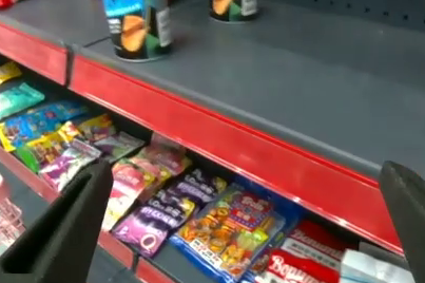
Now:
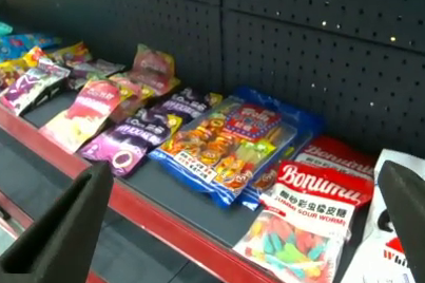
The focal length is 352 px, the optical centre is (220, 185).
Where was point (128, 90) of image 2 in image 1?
[149, 174]
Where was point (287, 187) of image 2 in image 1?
[275, 275]
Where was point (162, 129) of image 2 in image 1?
[178, 212]
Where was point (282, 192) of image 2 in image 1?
[271, 280]
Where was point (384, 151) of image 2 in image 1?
[348, 250]
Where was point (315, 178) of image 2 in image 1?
[296, 270]
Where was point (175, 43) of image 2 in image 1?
hidden
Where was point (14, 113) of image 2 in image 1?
[55, 190]
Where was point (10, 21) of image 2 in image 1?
[40, 86]
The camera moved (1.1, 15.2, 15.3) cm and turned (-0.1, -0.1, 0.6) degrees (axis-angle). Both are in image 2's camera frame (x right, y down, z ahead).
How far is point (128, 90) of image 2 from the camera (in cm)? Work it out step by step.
Same point in image 1: (149, 174)
Lens distortion: small
Corrected for the turn = (149, 174) rotated by (0.1, 0.1, -0.6) degrees = (150, 174)
Parallax in y = 174 − 90 = 84 px
Pixels from centre = 174 − 185 = -11 px
Depth = (focal length × move down − pixels from centre × move ahead) / parallax = (352 × 15.2 − (-11) × 15.3) / 84 = (5350.4 − (-168.3)) / 84 = 5518.7 / 84 = 65.7 cm
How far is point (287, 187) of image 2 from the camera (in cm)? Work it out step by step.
Same point in image 1: (275, 275)
Lens distortion: small
Corrected for the turn = (275, 275) rotated by (0.1, 0.1, -0.6) degrees = (277, 274)
Parallax in y = 274 − 187 = 87 px
Pixels from centre = 274 − 185 = 89 px
Depth = (focal length × move down − pixels from centre × move ahead) / parallax = (352 × 15.2 − 89 × 15.3) / 87 = (5350.4 − 1361.7) / 87 = 3988.7 / 87 = 45.8 cm
